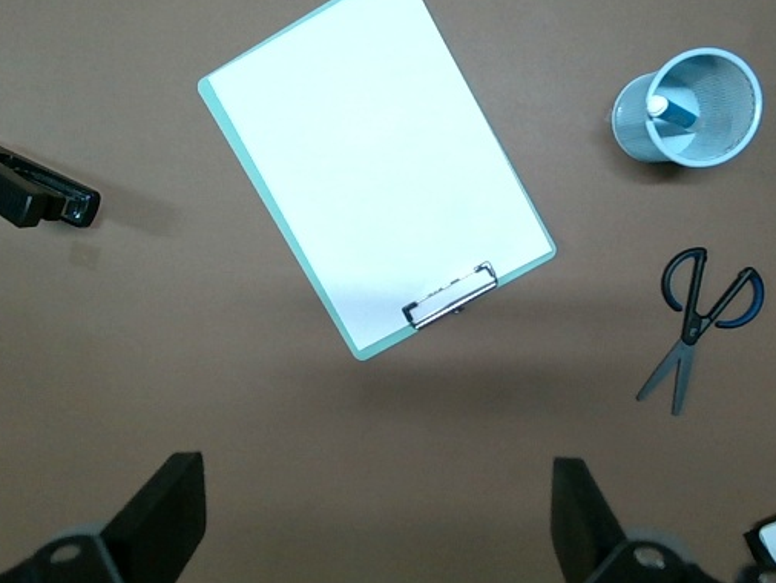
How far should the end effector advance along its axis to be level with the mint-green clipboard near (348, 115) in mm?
410 millimeters
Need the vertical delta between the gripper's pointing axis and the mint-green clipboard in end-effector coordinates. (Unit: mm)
144 millimeters up
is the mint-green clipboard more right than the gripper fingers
no
